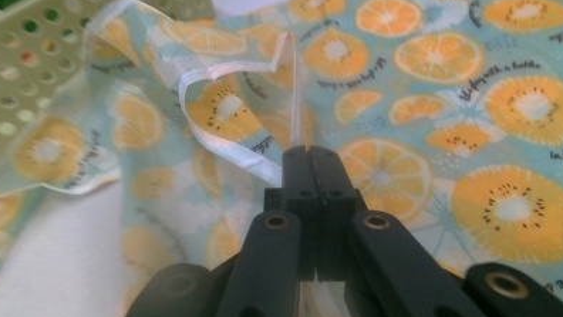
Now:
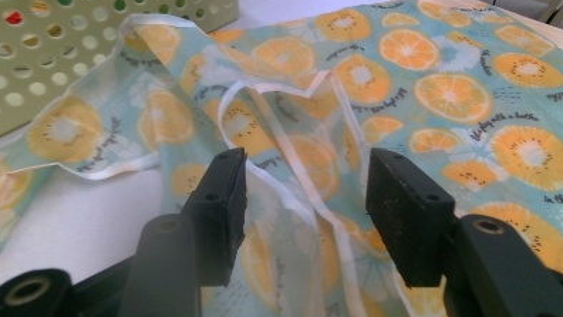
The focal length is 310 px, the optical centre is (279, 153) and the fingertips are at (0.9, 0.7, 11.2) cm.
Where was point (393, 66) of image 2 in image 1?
[370, 36]
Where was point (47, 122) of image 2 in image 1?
[29, 146]
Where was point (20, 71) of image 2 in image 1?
[5, 102]
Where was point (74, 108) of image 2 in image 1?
[54, 128]
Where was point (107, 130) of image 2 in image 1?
[88, 144]
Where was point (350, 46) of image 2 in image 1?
[324, 22]
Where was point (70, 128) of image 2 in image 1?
[53, 148]
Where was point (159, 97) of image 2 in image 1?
[125, 104]
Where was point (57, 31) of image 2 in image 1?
[32, 60]
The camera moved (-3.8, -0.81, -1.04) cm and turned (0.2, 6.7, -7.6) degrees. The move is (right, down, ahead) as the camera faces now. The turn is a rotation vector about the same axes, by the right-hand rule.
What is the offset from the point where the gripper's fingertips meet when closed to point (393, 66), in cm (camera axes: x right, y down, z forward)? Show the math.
In image 1: (370, 36)
Lens distortion: small
Without the rotation = (370, 36) rotated by (-0.2, -6.7, 7.6) degrees = (346, 51)
Parallax in x = 346 - 393 = -47 px
Pixels from centre = 346 - 279 = 67 px
Depth = (focal length * move right - pixels from centre * move ahead) / parallax = (310 * (-3.8) - 67 * (-1.04)) / (-47) = (-1178 - (-69.68)) / (-47) = -1108.32 / (-47) = 23.6 cm
Right of the camera = (x - centre x) * depth / focal length = (393 - 279) * 23.6 / 310 = 8.7 cm
Down from the camera = (y - centre y) * depth / focal length = (66 - 153) * 23.6 / 310 = -6.6 cm
Offset = (right, down, depth) - fingertips = (8.7, -6.6, 23.6) - (0.9, 0.7, 11.2) = (7.8, -7.3, 12.4) cm
Between the fingers? no
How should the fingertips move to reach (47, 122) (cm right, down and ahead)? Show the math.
In image 1: (29, 146)
Lens distortion: small
Without the rotation = (29, 146) rotated by (-0.2, -6.7, 7.6) degrees = (-34, 107)
Parallax in x = -34 - 47 = -81 px
Pixels from centre = -34 - 279 = -313 px
Depth = (focal length * move right - pixels from centre * move ahead) / parallax = (310 * (-3.8) - (-313) * (-1.04)) / (-81) = (-1178 - 325.52) / (-81) = -1503.52 / (-81) = 18.6 cm
Right of the camera ~ -14.1 cm
Down from the camera ~ -1.8 cm
Offset = (right, down, depth) - fingertips = (-14.1, -1.8, 18.6) - (0.9, 0.7, 11.2) = (-15.0, -2.5, 7.4) cm
Between the fingers? no
